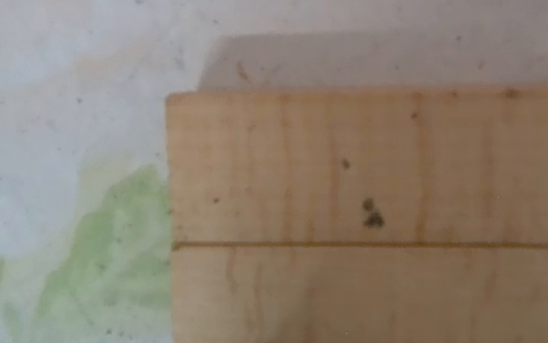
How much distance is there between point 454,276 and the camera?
0.254 feet

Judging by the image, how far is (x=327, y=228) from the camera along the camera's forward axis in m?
0.080

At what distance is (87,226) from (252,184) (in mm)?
44

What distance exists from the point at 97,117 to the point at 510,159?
3.16 inches

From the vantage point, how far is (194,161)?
0.083 m

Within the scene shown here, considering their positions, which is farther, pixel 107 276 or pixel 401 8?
pixel 107 276

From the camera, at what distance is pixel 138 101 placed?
9.9 centimetres

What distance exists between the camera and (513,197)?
7.3 centimetres

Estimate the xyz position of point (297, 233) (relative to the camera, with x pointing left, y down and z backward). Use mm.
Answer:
(-5, 10, -82)

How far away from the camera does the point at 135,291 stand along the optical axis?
0.107 m

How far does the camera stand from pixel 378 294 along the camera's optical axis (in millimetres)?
81

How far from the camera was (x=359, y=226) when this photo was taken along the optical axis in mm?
79

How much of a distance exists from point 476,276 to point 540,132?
0.081ft

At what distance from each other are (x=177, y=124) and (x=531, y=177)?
60 mm

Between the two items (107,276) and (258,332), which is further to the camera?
(107,276)

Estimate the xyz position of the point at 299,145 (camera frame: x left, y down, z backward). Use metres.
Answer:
(-0.005, -0.004, -0.079)

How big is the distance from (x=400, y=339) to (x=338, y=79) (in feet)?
0.149

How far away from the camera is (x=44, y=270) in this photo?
110 mm

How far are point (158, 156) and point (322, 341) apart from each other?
4.7 centimetres

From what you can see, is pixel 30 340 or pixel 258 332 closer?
pixel 258 332

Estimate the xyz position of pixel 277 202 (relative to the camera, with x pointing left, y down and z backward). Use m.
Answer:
(-0.001, 0.005, -0.081)
